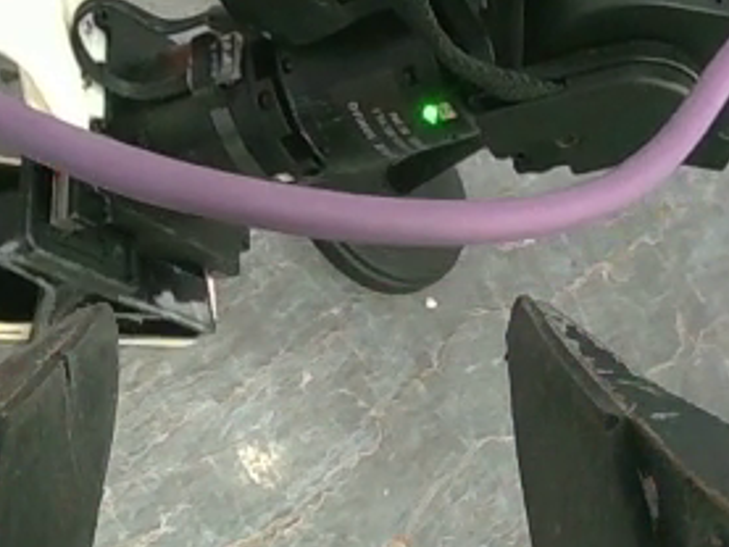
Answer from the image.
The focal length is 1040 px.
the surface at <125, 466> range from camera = 41.8 centimetres
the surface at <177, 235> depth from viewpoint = 33.5 centimetres
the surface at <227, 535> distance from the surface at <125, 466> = 5.4 centimetres
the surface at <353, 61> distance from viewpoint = 27.4 centimetres
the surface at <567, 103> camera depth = 25.3 centimetres
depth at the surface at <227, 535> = 43.7 centimetres
